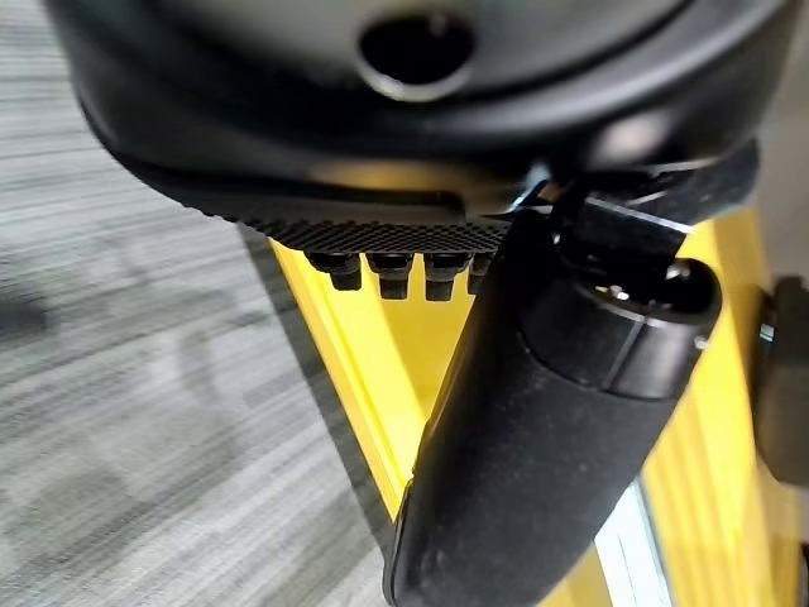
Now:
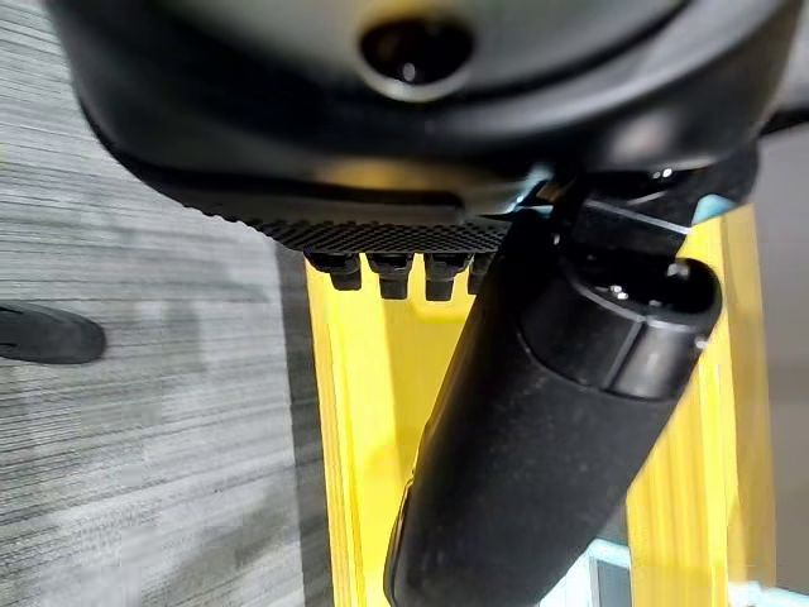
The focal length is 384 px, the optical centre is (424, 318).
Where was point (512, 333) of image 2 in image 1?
on the gripper
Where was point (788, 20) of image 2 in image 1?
on the gripper
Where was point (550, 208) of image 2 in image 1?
on the gripper
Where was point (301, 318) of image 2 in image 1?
hidden
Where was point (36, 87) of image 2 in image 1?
out of view
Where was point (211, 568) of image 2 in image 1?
[227, 408]
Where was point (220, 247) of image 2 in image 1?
hidden
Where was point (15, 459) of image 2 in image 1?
out of view
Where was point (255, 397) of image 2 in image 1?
[213, 247]
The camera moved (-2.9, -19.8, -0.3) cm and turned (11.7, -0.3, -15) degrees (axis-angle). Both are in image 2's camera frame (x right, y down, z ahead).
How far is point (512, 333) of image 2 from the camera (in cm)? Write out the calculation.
Match in image 1: it moves with the camera, so can't triangulate
Estimated depth ~ 6.7 cm
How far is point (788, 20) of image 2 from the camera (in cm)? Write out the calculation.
Match in image 1: it moves with the camera, so can't triangulate
Estimated depth ~ 3.6 cm
